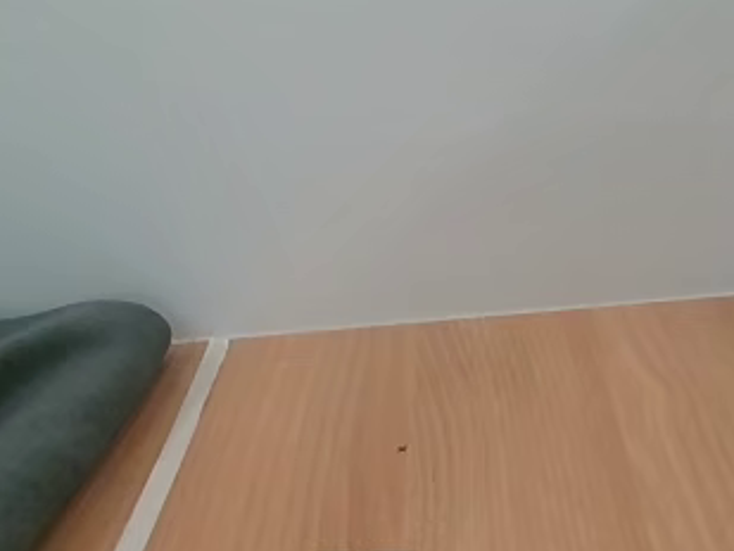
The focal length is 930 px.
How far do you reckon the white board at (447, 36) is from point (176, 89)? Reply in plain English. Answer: About 12.9 centimetres, straight-line.
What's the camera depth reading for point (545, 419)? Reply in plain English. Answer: 39.6 centimetres from the camera.
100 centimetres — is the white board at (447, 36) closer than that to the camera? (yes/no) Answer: Yes.
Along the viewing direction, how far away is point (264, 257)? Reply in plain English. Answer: 49.0 centimetres or so.
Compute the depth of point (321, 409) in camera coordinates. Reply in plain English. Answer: Point (321, 409) sits about 42.9 centimetres away.
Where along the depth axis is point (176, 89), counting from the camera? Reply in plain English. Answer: Close to 45.4 centimetres.
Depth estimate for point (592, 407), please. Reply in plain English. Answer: Maybe 39.9 centimetres.
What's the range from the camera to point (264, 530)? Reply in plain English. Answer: The camera is 35.4 centimetres from point (264, 530).
